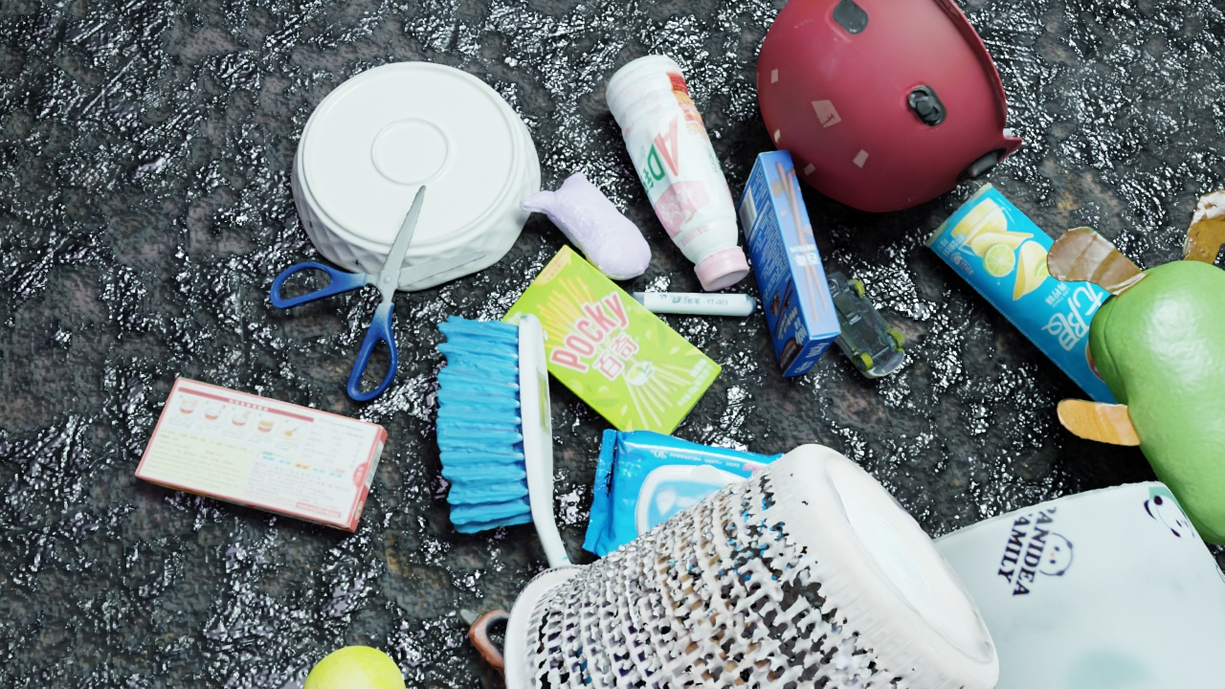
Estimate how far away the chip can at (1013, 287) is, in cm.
69.7
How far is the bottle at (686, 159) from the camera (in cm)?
72.2
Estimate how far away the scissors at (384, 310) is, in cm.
66.2
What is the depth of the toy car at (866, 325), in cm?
69.7
